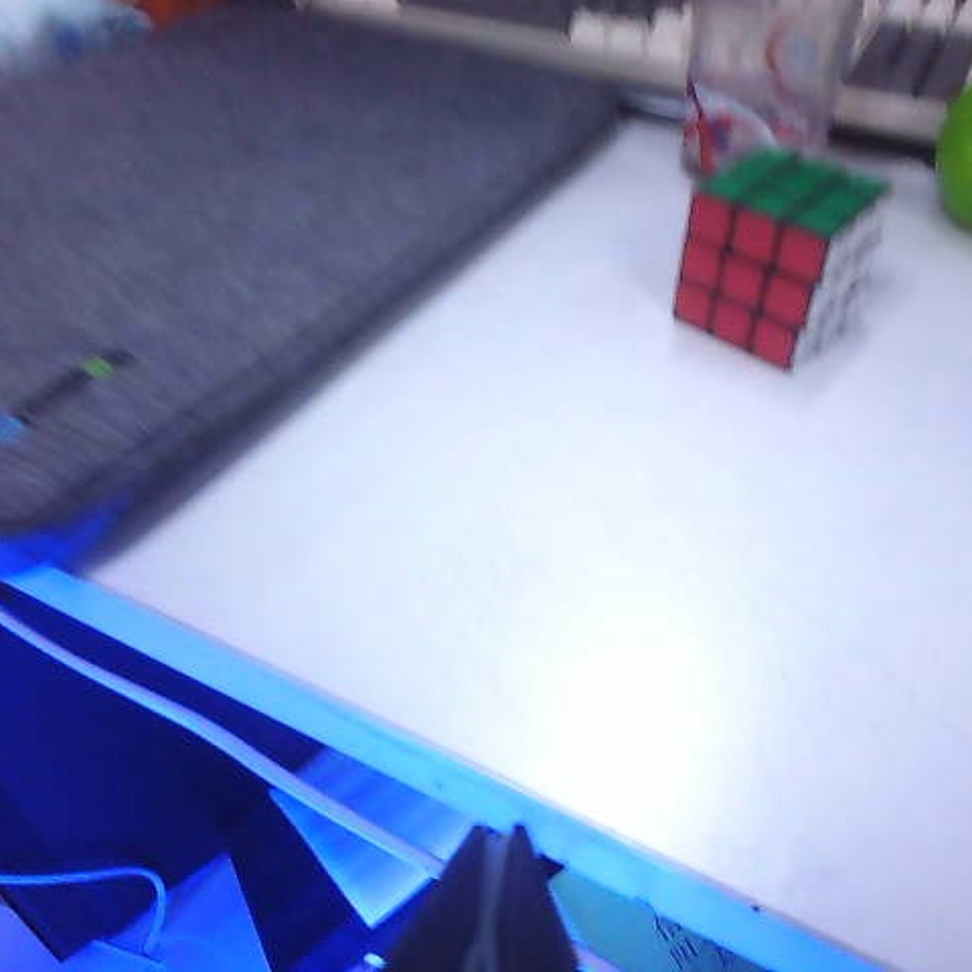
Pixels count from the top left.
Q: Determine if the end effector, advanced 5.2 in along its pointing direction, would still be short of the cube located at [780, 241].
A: Yes
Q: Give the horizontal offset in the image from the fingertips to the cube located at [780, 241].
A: 2.9 in to the right
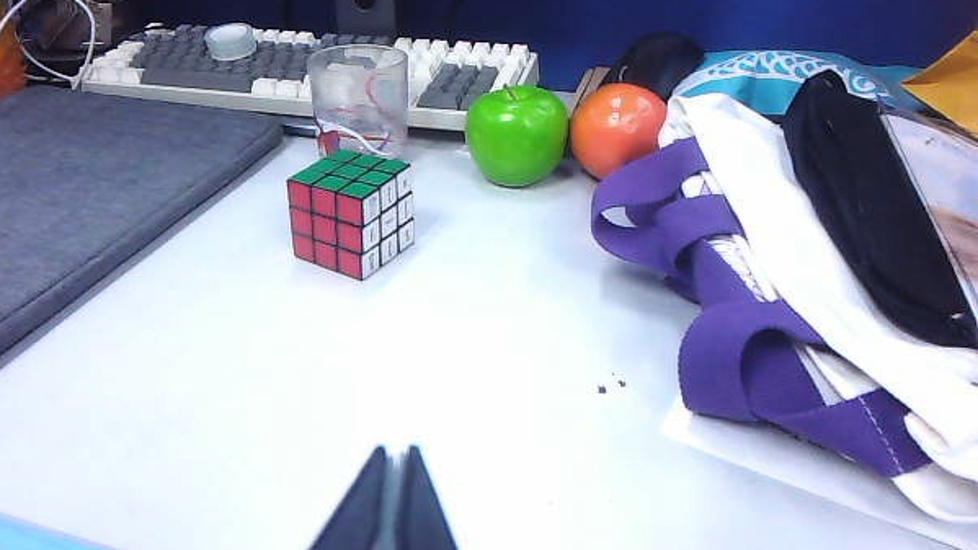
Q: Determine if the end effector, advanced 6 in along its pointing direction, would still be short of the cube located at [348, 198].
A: Yes
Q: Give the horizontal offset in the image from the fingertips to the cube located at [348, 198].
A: 2.6 in to the left
